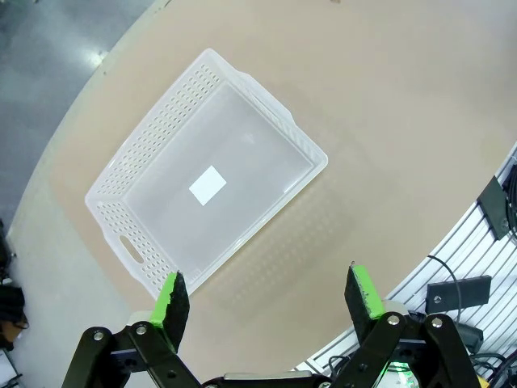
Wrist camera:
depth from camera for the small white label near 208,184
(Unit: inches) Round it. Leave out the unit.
17
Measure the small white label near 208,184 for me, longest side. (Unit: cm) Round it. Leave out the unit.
5
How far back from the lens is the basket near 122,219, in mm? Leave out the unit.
427
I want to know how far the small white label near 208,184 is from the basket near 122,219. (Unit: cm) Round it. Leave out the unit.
15
